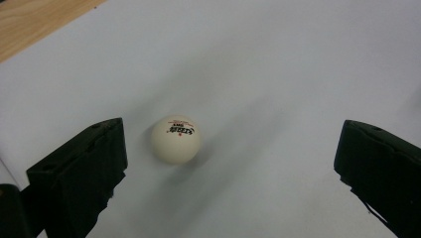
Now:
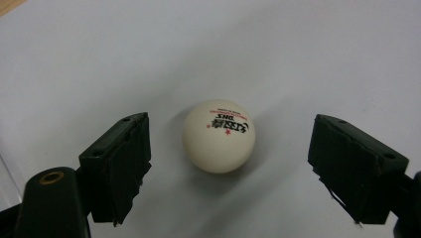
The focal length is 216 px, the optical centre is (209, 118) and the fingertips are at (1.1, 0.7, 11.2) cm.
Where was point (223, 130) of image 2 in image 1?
[177, 133]
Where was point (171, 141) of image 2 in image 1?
[144, 147]
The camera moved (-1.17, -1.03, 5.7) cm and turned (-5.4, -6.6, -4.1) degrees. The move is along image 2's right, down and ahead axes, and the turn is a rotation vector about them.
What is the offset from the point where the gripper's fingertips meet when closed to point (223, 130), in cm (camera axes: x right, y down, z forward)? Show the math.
In image 1: (177, 133)
Lens distortion: small
Corrected for the turn = (177, 133) rotated by (5.4, 6.6, 4.1) degrees = (202, 111)
Disparity in x = 202 - 223 = -21 px
Pixels from centre = 202 - 209 = -7 px
Depth = (focal length × move right - pixels from centre × move ahead) / disparity = (216 × (-1.17) - (-7) × 5.7) / (-21) = (-252.72 - (-39.9)) / (-21) = -212.82 / (-21) = 10.1 cm
Right of the camera = (x - centre x) × depth / focal length = (223 - 209) × 10.1 / 216 = 0.7 cm
Down from the camera = (y - centre y) × depth / focal length = (130 - 118) × 10.1 / 216 = 0.6 cm
Offset = (right, down, depth) - fingertips = (0.7, 0.6, 10.1) - (1.1, 0.7, 11.2) = (-0.4, -0.1, -1.1) cm
Between the fingers? yes
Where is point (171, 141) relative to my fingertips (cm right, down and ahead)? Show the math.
In image 1: (144, 147)
Lens distortion: small
Corrected for the turn = (144, 147) rotated by (5.4, 6.6, 4.1) degrees = (170, 122)
Disparity in y = 122 - 141 = -19 px
Pixels from centre = 122 - 118 = 4 px
Depth = (focal length × move down - pixels from centre × move ahead) / disparity = (216 × (-1.03) - 4 × 5.7) / (-19) = (-222.48 - 22.8) / (-19) = -245.28 / (-19) = 12.9 cm
Right of the camera = (x - centre x) × depth / focal length = (171 - 209) × 12.9 / 216 = -2.3 cm
Down from the camera = (y - centre y) × depth / focal length = (141 - 118) × 12.9 / 216 = 1.4 cm
Offset = (right, down, depth) - fingertips = (-2.3, 1.4, 12.9) - (1.1, 0.7, 11.2) = (-3.4, 0.7, 1.7) cm
Between the fingers? maybe
